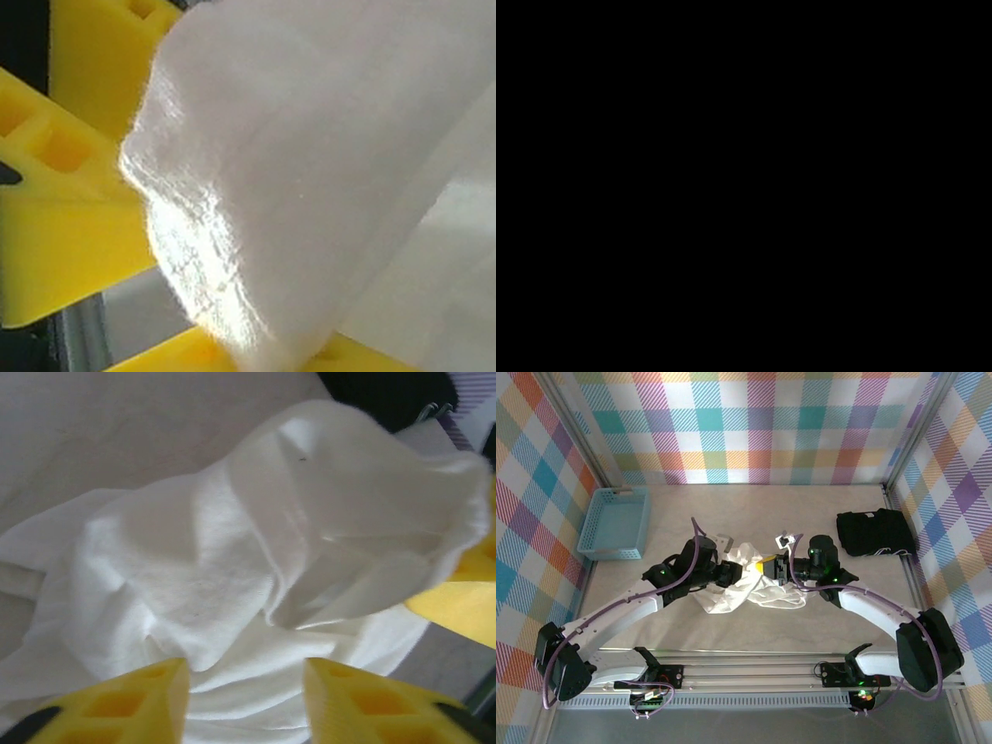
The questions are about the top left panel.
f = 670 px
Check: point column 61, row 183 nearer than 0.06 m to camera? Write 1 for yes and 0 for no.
0
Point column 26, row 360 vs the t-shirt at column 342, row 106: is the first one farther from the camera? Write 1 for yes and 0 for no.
1
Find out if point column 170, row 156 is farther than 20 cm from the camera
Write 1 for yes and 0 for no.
0
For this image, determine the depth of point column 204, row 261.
7.6 cm
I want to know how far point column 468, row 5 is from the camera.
8.0 cm
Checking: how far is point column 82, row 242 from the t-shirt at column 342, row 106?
6.5 cm
